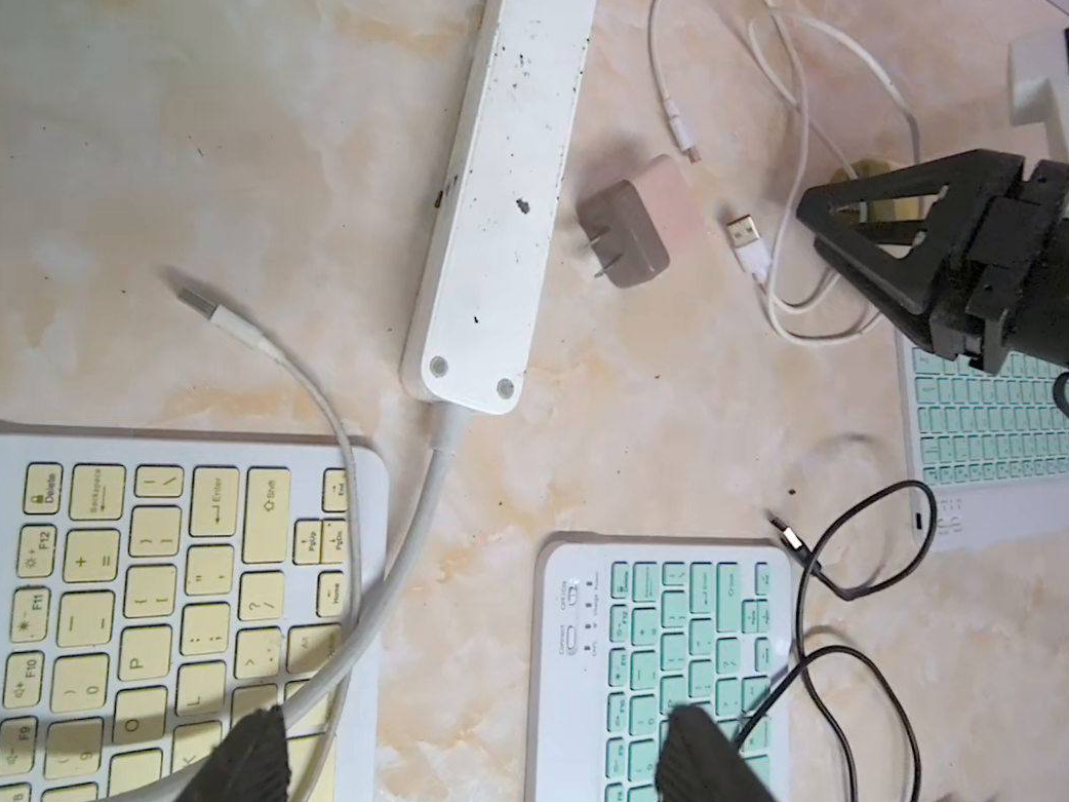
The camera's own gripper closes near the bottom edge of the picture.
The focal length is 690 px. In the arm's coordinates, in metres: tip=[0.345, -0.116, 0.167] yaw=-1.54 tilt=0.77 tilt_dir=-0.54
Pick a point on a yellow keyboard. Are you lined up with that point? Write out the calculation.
Yellow keyboard: at (104, 585)
Going straight down, the gripper lands at: (253, 595)
Offset right in the image ≈ -0.044 m
Offset up in the image ≈ 0.006 m
Image right, in the arm's axes = (cos(yaw), sin(yaw)) = (cos(-1.54), sin(-1.54)) = (0.031, -1.000)
Image up, in the arm's axes = (-sin(yaw), cos(yaw)) = (1.000, 0.031)
Move = offset right × image right + offset up × image up = -0.044 × (0.031, -1.000) + 0.006 × (1.000, 0.031) = (0.005, 0.044) m
Goal = tip + move = (0.345, -0.116) + (0.005, 0.044) = (0.350, -0.072) m
Length of the move = √(0.005² + 0.044²) = 0.044 m
Lined up (within 0.02 m)? 0.044 ≥ 0.02, so no
